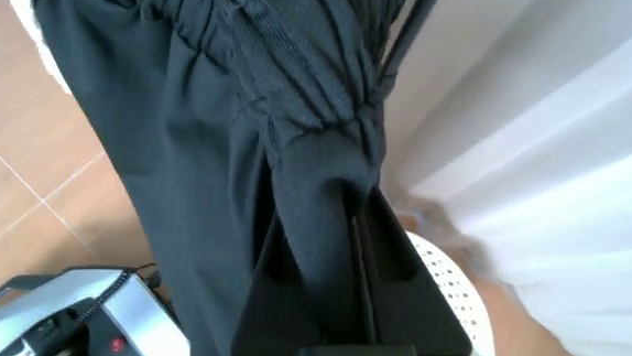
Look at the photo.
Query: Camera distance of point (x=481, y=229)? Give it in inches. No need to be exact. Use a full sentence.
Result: Point (x=481, y=229) sits 42 in from the camera.
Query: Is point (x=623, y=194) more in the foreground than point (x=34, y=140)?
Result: Yes
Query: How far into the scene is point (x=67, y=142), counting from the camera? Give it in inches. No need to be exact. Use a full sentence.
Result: The z-distance from the camera to point (x=67, y=142) is 48 in.
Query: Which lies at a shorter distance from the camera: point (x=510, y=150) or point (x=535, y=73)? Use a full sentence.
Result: Weighing point (x=510, y=150) against point (x=535, y=73) for camera distance, the nearer is point (x=535, y=73).
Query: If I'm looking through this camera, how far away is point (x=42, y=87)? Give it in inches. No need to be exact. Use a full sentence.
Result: Point (x=42, y=87) is at a depth of 51 in.
